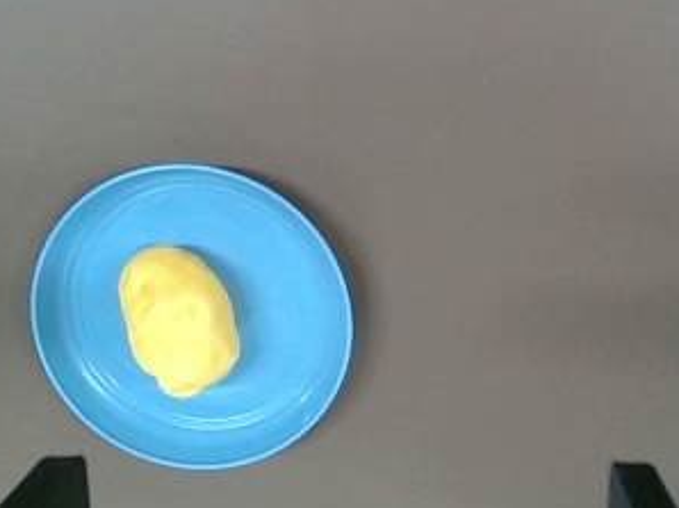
Hmm, which would you say is smaller in real life, the light-blue plate @ (292, 388) or the potato?
Answer:
potato
So if the potato @ (178, 320) were to go to where the light-blue plate @ (292, 388) is, what's that move in the camera's left/right, up/down and forward/back? (Unit: centimeters) Count right and up and forward as positive.
Answer:
(5.8, -5.3, 5.2)
